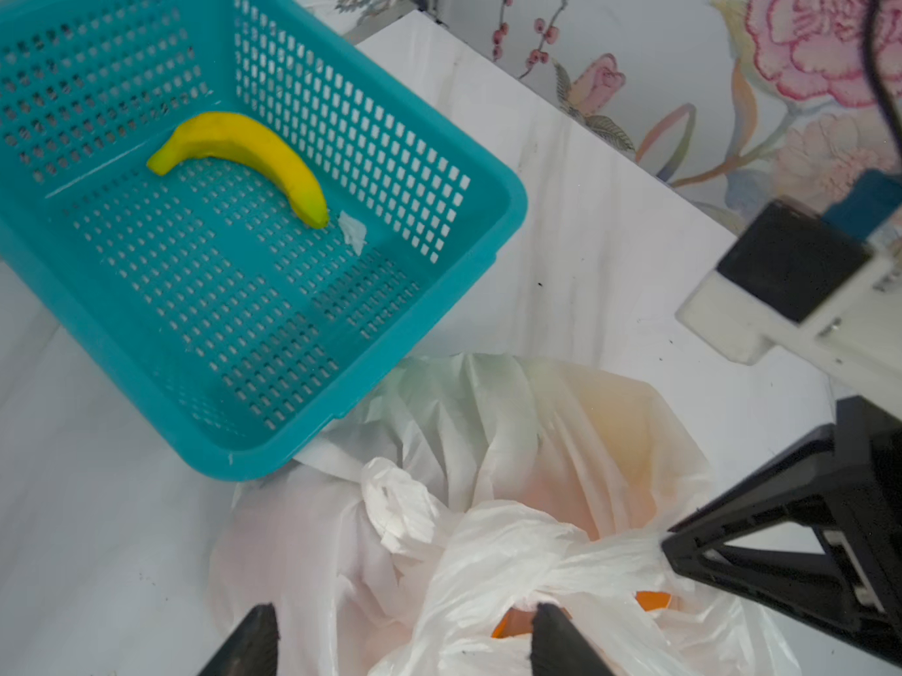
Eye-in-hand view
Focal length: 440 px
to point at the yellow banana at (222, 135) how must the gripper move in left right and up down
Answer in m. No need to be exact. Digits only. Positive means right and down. [-0.15, -0.10]
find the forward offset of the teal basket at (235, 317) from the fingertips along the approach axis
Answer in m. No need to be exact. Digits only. 0.27
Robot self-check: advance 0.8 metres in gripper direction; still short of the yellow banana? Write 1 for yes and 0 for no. 0
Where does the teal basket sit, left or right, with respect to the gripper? left
